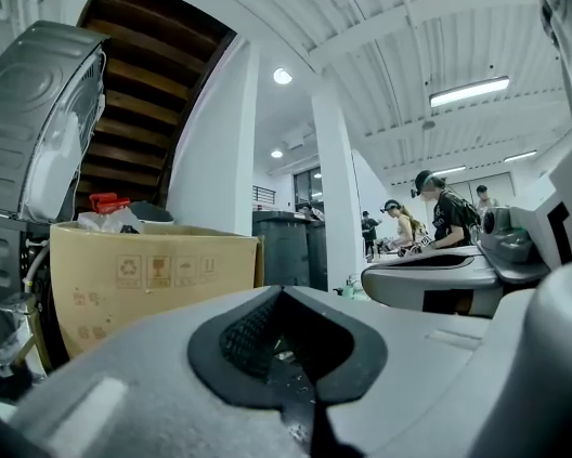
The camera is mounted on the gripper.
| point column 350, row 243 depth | 121 cm |
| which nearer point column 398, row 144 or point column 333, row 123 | point column 333, row 123 |
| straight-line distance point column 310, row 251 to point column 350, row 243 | 40 cm |
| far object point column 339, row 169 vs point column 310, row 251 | point column 310, row 251 |
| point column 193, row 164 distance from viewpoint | 118 cm |
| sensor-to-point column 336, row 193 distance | 129 cm |
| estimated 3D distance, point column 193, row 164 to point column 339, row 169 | 123 cm |
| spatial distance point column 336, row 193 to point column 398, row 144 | 260 cm |
